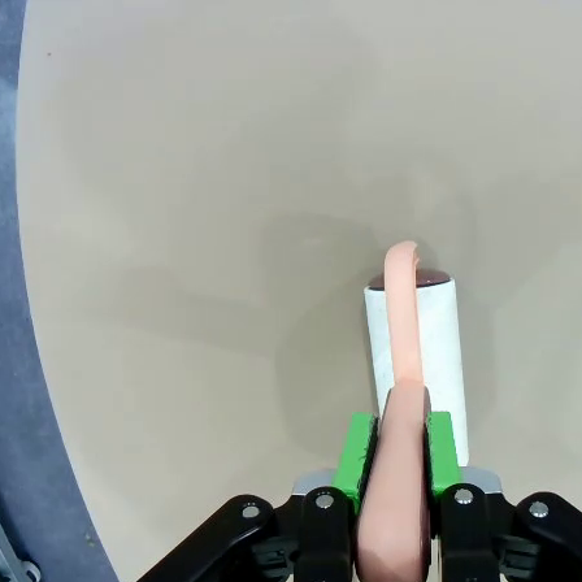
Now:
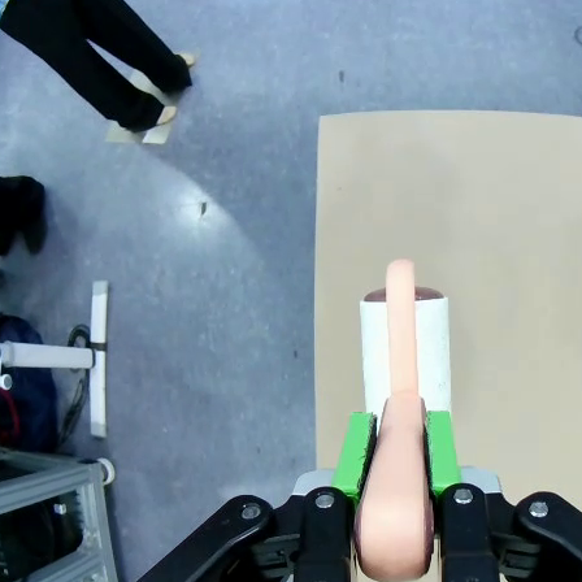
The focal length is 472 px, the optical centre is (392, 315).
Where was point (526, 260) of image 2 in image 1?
[377, 127]
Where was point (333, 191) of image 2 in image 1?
[42, 57]
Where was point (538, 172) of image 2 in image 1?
out of view
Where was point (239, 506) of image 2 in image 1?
on the gripper
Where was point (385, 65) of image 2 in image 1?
out of view
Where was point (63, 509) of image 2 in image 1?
out of view
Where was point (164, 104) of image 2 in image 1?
out of view
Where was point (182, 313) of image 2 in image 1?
[9, 237]
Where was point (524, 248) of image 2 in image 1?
[372, 106]
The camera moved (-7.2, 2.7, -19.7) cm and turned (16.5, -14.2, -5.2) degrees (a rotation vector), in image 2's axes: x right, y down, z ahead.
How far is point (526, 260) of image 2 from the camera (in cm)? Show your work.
In image 1: (377, 127)
Lens distortion: too large to triangulate
Depth ≈ 44.4 cm
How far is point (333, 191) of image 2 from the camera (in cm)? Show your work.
In image 1: (42, 57)
Lens distortion: too large to triangulate
Depth ≈ 45.6 cm
